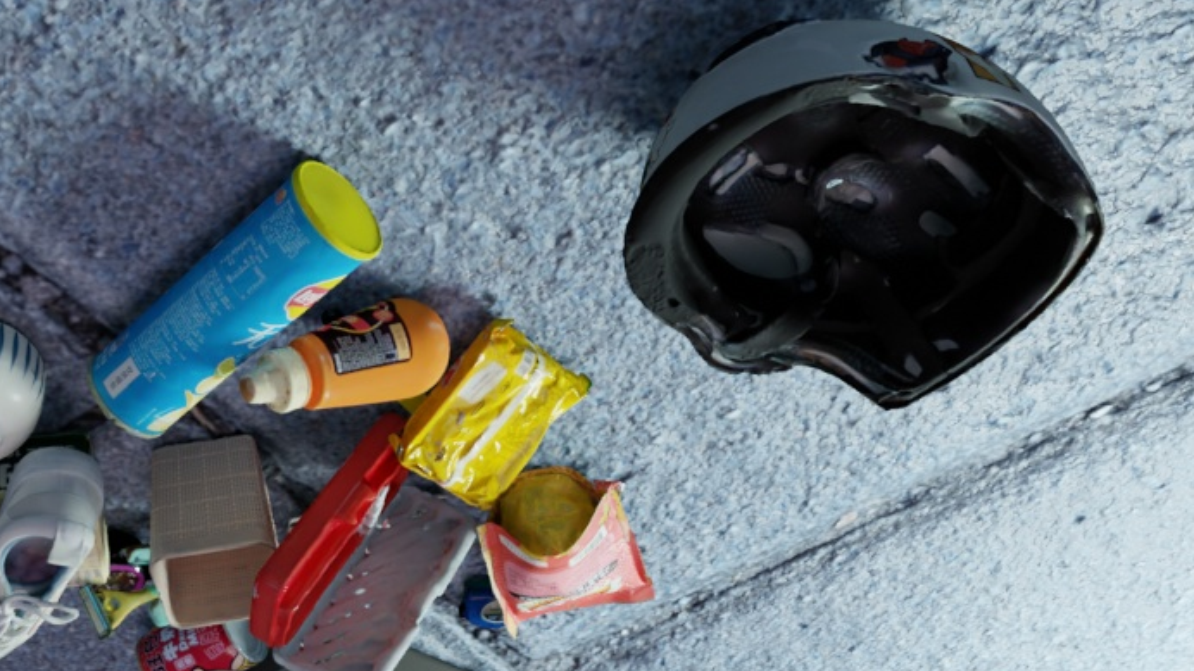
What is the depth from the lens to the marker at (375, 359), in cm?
111.0
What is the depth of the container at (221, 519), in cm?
115.4
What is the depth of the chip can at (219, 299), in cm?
101.0
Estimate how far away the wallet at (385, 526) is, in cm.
125.4
